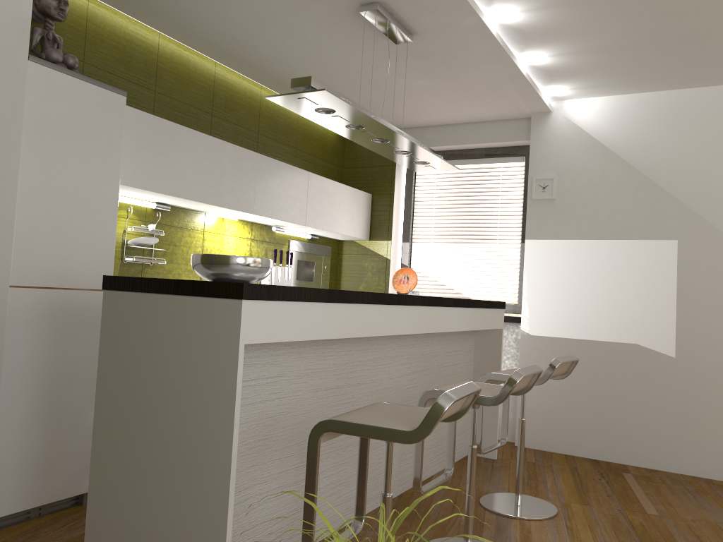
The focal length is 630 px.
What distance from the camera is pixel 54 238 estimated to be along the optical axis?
113 inches

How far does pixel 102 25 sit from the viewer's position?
3610 mm

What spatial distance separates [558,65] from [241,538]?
3.54 m

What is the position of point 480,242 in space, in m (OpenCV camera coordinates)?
(1.05, -0.25, 5.52)

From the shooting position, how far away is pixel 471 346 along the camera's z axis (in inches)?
179

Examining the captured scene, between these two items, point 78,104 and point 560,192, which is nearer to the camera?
point 78,104

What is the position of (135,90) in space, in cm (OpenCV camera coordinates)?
(-138, -110, 383)

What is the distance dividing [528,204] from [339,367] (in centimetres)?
274

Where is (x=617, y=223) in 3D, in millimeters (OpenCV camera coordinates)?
(1921, -358, 4700)

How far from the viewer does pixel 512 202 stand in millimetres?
5405

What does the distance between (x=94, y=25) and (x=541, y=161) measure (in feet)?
10.9

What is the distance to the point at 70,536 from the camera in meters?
2.71

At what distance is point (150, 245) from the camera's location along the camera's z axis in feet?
13.0

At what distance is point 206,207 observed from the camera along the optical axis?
4.13 m

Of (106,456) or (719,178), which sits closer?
(106,456)

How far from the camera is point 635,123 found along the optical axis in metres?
4.68

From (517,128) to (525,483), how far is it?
2.86 m

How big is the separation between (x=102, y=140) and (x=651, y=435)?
13.4 ft

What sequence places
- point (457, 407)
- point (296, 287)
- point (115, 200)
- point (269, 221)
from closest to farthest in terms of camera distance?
1. point (457, 407)
2. point (296, 287)
3. point (115, 200)
4. point (269, 221)

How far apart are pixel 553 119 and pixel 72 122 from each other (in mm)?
3572

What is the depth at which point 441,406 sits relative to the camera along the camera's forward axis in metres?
1.75

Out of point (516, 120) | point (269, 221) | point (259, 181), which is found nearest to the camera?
point (259, 181)

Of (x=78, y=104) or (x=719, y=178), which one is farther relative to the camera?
(x=719, y=178)
